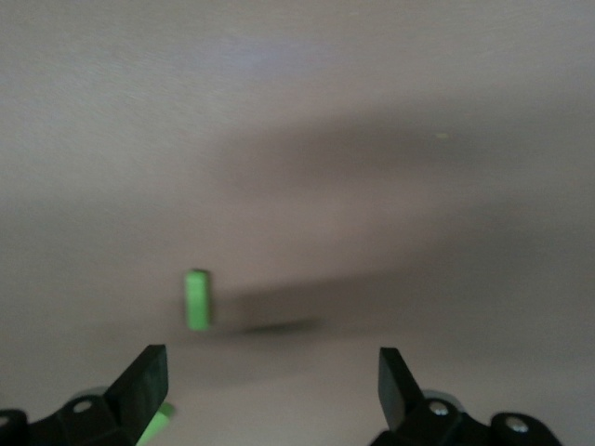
1. The spot at (169, 160) is how far from the camera (inches)? No need to be exact.
7 inches.
2. The spot at (466, 116) — depth (inches)? No need to be exact.
6 inches.
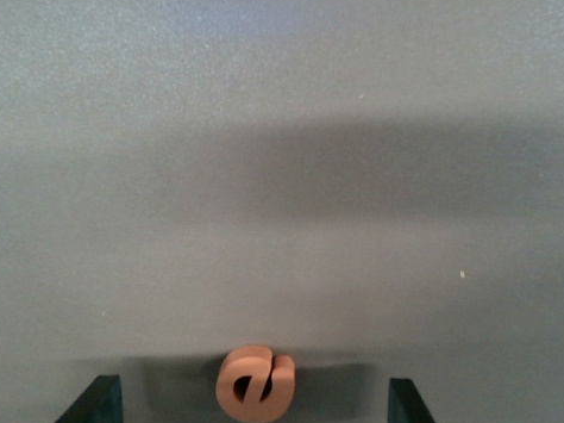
3. The spot at (167, 256) is how far from the camera (inches)? No need to be exact.
6 inches.
4. The spot at (408, 101) — depth (inches)? No need to be exact.
5 inches.
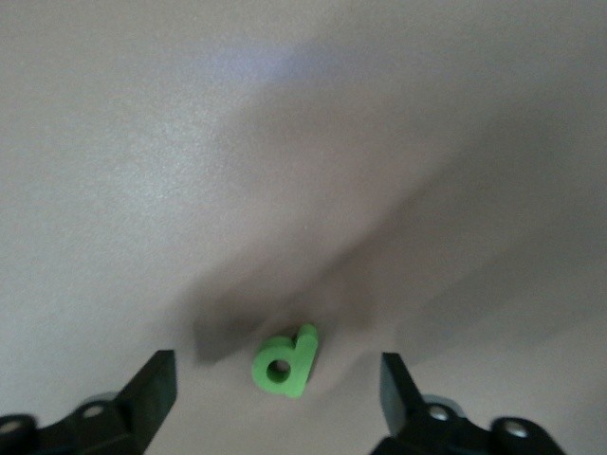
5. The spot at (589, 355) is how far from the camera (inches)? No need to be exact.
6 inches.
6. The spot at (499, 322) — depth (inches)? No need to be exact.
6 inches.
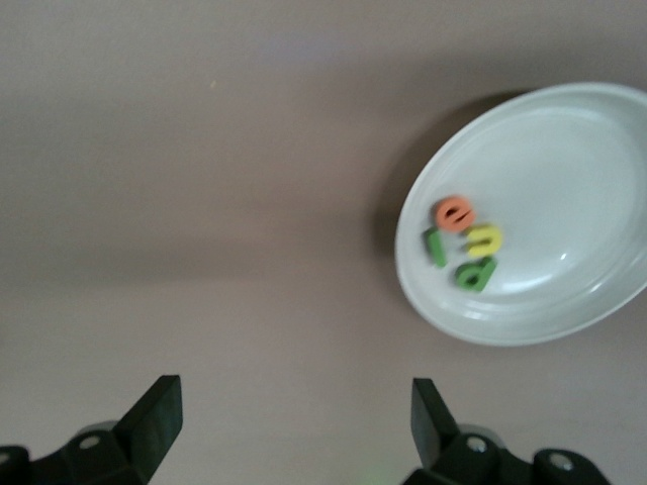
7. The spot at (378, 400) is how far from the camera (inches)? No need to be exact.
15 inches.
8. The spot at (93, 79) — depth (inches)? No need to be exact.
10 inches.
